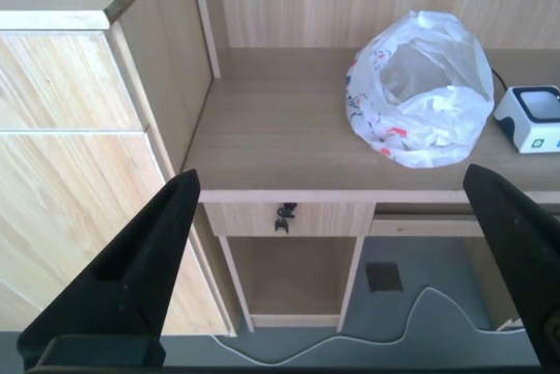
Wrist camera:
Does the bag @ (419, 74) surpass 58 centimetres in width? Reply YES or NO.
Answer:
NO
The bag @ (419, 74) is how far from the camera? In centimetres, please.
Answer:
about 70 centimetres
